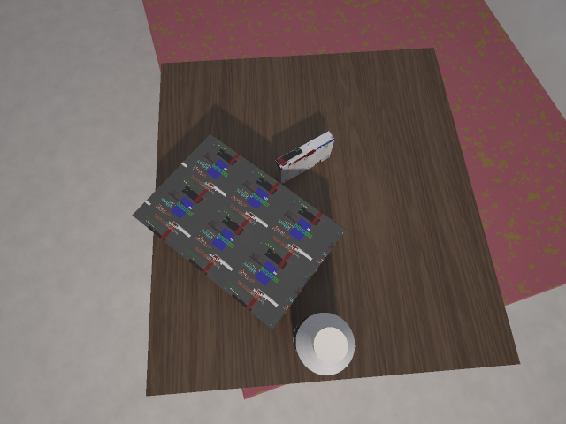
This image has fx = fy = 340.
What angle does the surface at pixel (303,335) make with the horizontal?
57 deg
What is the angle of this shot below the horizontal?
71 deg
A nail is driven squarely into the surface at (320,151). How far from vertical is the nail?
89 deg
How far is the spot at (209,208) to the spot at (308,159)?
15.1 cm
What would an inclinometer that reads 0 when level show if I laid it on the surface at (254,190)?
0 deg
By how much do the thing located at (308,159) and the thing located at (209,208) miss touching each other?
2.5 cm
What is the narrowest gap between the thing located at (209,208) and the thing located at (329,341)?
2.0 cm
